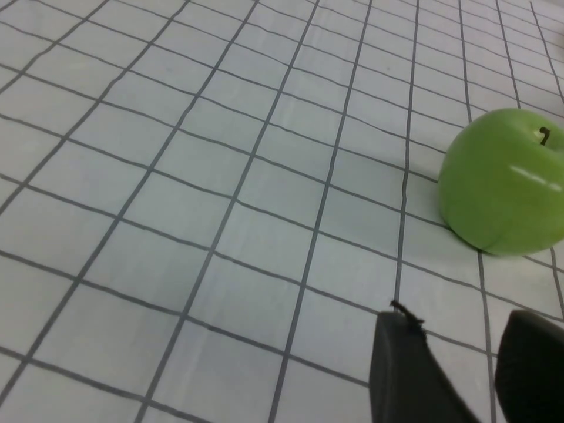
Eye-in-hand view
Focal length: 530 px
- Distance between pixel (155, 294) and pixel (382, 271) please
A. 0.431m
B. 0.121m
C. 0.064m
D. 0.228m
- B. 0.121m
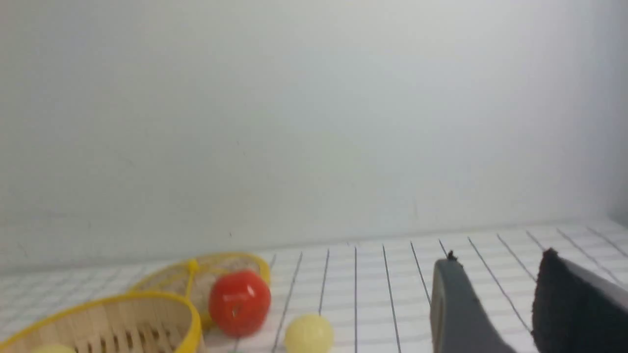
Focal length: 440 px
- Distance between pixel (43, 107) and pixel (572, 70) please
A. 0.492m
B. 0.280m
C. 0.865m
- C. 0.865m
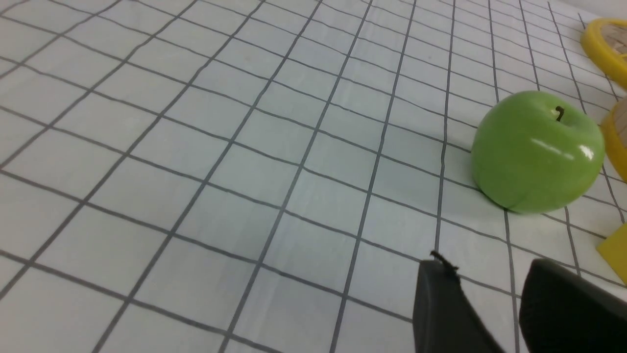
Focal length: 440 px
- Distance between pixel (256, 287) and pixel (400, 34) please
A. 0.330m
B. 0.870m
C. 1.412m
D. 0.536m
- A. 0.330m
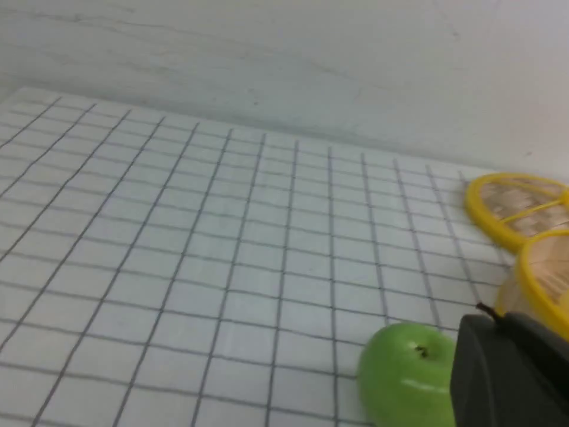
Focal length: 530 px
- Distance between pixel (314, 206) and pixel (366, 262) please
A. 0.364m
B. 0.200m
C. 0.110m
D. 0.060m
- C. 0.110m
